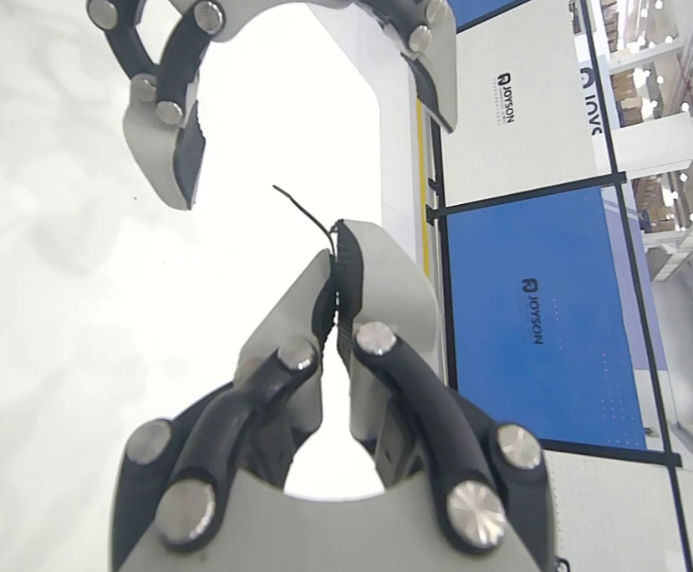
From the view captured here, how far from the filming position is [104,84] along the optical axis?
0.24m

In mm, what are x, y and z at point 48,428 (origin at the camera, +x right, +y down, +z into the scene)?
(-166, 79, 215)

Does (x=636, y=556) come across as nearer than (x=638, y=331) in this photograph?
Yes

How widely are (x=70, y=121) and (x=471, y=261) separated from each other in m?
2.39

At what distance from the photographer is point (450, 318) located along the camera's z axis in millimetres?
2439

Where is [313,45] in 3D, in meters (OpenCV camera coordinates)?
(-0.040, -0.317, 0.465)

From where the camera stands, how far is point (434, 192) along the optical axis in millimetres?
2585

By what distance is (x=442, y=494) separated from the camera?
0.06m

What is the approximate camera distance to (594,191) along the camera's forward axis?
6.750ft

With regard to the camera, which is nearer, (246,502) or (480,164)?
(246,502)

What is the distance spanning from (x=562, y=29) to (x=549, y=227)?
49.15 inches

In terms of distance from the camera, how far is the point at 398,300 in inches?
4.03

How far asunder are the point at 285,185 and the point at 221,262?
12.6 cm

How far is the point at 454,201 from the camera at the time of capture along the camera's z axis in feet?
8.18

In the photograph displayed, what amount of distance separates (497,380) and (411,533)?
94.47 inches

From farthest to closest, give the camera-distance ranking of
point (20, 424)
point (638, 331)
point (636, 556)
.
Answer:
point (638, 331) → point (636, 556) → point (20, 424)

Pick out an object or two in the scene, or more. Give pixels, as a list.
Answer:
- thin black zip tie [305,212]

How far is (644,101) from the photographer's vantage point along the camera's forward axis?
16.861 feet
